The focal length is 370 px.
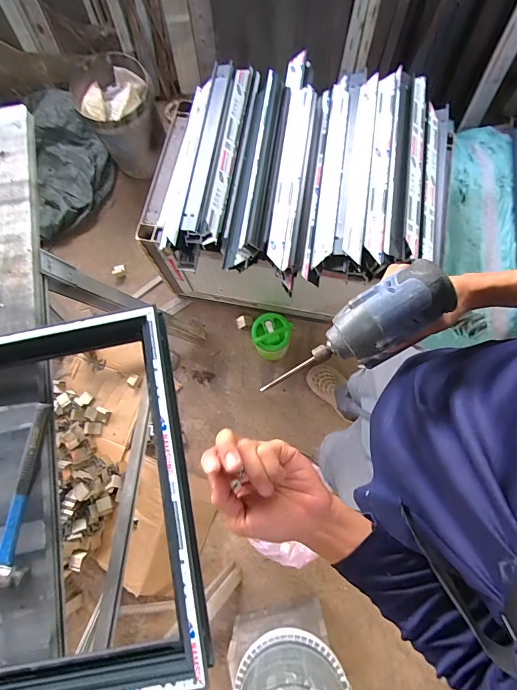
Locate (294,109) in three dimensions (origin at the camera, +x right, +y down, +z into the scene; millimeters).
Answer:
(101, -662, 1030)

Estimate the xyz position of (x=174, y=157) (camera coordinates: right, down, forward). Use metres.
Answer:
(-0.265, -0.588, 1.147)

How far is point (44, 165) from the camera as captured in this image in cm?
157.0

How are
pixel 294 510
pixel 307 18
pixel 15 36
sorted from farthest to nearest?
pixel 15 36, pixel 307 18, pixel 294 510

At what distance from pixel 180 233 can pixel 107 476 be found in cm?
93.7

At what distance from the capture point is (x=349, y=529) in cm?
36.3

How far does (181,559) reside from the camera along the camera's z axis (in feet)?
1.894

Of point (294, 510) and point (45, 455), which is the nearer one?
point (294, 510)

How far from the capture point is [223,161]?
0.991 m

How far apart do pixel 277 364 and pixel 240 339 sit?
0.595ft

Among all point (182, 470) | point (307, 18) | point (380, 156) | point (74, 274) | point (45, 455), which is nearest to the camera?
point (182, 470)

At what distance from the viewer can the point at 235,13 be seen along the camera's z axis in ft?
4.043

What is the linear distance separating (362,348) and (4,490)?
0.687 m

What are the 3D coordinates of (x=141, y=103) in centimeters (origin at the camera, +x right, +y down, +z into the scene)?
(-40.9, -84.1, 126.6)

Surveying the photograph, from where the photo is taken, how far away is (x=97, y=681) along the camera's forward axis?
56.4 centimetres

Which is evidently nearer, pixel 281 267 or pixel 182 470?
pixel 182 470

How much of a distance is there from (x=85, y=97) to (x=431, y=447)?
1546 mm

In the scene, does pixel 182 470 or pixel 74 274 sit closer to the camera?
pixel 182 470

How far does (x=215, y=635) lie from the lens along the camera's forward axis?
52.25 inches

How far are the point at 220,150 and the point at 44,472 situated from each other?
0.872 meters

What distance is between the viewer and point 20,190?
769 mm

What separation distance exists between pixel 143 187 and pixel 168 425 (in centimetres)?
136.4

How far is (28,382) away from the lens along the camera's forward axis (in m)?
0.690
